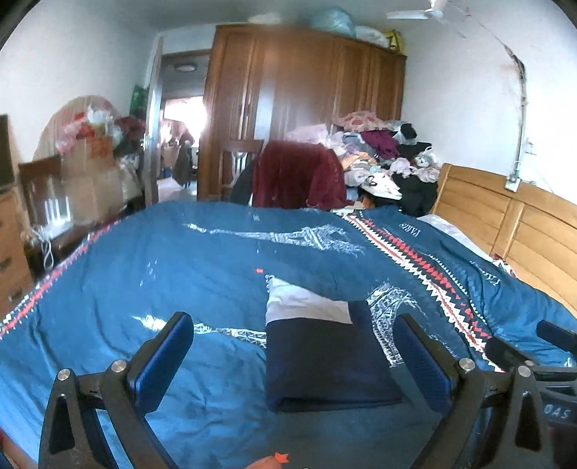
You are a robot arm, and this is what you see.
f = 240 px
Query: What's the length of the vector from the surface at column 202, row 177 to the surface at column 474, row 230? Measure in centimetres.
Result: That's roughly 216.9 cm.
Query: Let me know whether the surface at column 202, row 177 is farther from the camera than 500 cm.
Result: no
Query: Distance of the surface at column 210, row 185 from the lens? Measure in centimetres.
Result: Roughly 209.8 cm.
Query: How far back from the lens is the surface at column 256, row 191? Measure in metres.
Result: 1.700 m, roughly.
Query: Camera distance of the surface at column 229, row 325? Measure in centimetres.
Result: About 50.7 cm from the camera.
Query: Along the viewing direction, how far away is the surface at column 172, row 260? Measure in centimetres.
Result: I'd estimate 70.1 cm.
